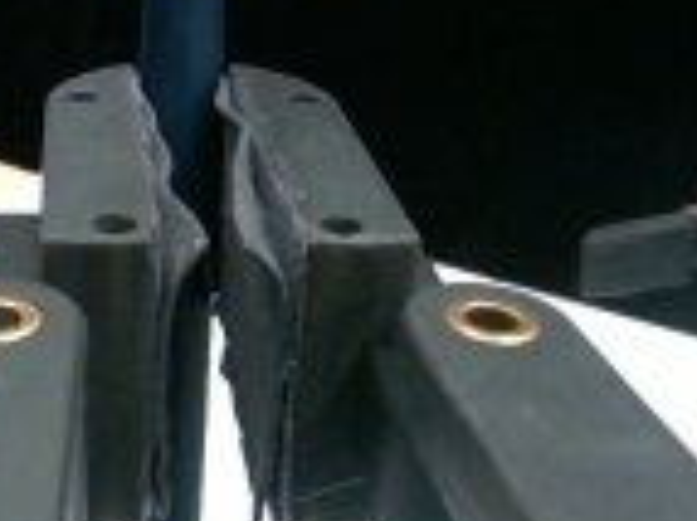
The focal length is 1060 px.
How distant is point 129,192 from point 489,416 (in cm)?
3.4

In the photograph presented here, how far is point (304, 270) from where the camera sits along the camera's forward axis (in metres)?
0.081

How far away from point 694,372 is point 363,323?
0.468 meters

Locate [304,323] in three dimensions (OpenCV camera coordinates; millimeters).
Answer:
(-4, 5, 83)

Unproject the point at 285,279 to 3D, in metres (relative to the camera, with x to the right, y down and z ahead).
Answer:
(-0.005, 0.001, 0.084)

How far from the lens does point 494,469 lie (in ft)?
0.217

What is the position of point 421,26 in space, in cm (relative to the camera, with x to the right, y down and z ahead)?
(5.6, -19.1, 88.9)

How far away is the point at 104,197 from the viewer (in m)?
0.085

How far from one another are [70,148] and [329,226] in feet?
0.081

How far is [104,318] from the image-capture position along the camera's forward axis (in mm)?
80

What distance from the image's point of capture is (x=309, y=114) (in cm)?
10.2

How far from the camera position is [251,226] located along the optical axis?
9.2cm

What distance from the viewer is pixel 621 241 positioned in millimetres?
394

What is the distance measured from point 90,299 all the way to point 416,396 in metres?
0.025

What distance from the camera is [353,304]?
0.273ft

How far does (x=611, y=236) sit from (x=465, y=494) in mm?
336

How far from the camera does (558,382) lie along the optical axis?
7.5cm
